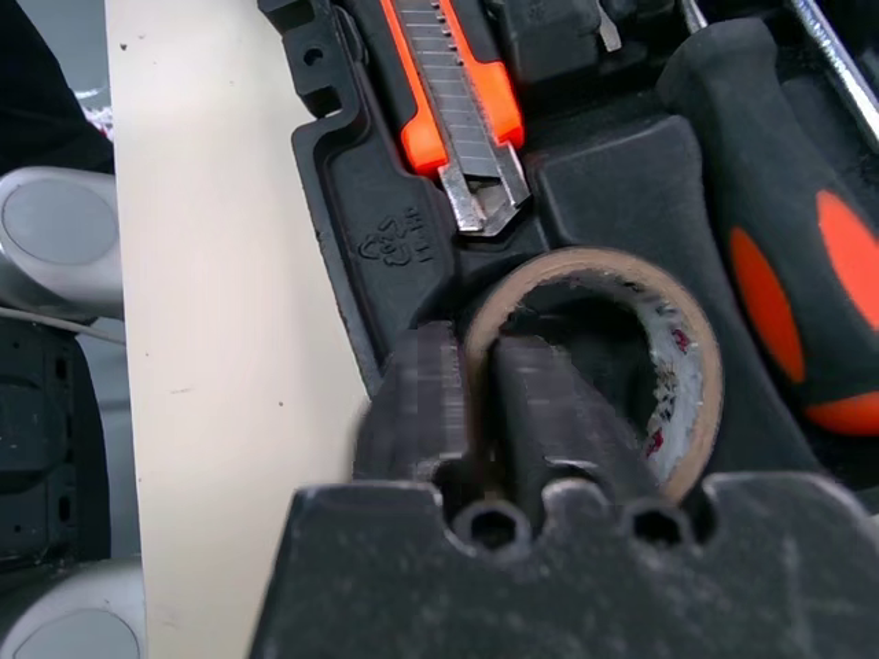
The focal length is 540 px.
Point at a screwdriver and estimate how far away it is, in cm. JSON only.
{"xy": [434, 58], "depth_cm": 13.1}
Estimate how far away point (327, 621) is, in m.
0.04
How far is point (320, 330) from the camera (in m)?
0.14
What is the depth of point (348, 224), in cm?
12.0
